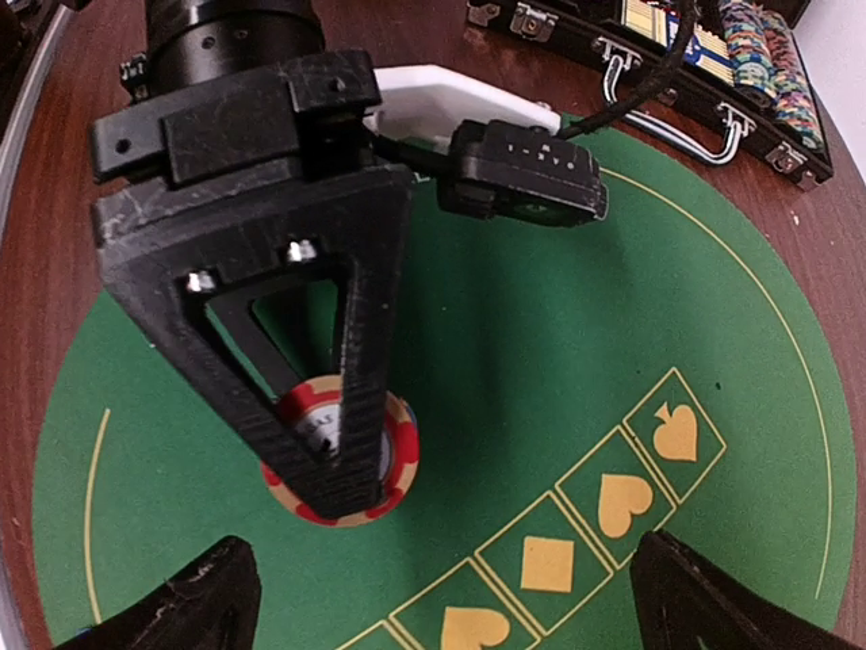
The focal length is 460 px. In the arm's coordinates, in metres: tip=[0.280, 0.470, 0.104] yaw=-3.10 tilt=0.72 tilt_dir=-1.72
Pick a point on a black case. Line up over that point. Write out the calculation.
Black case: pixel (566, 27)
Where the gripper would land: (411, 519)
Error right in the image ≈ 0.091 m
Error up in the image ≈ 0.270 m
Image right, in the arm's axes = (cos(yaw), sin(yaw)) = (cos(-3.10), sin(-3.10)) = (-0.999, -0.042)
Image up, in the arm's axes = (-sin(yaw), cos(yaw)) = (0.042, -0.999)
Move = error right × image right + error up × image up = 0.091 × (-0.999, -0.042) + 0.270 × (0.042, -0.999) = (-0.080, -0.274) m
New position = tip + move = (0.280, 0.470) + (-0.080, -0.274) = (0.200, 0.196) m
Distance to move = √((-0.080)² + (-0.274)²) = 0.285 m
Already lined up (within 0.02 m)? 0.285 ≥ 0.02, so no
